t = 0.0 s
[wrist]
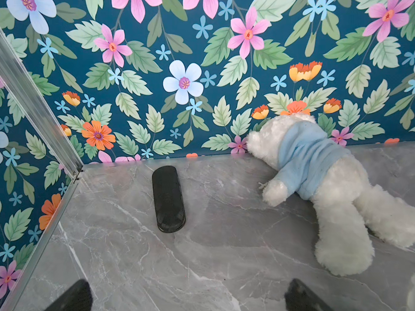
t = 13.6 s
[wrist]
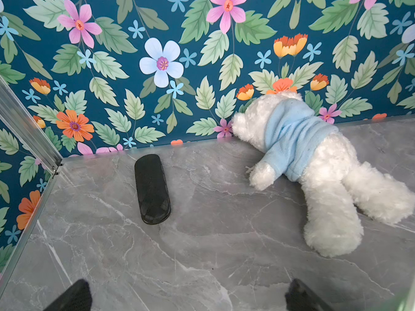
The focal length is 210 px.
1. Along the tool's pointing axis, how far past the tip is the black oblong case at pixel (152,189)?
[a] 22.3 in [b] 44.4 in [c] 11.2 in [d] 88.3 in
c
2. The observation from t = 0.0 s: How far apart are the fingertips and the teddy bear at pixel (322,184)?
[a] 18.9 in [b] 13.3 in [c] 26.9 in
b
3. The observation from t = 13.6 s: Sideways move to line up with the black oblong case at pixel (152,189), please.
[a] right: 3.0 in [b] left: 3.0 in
b
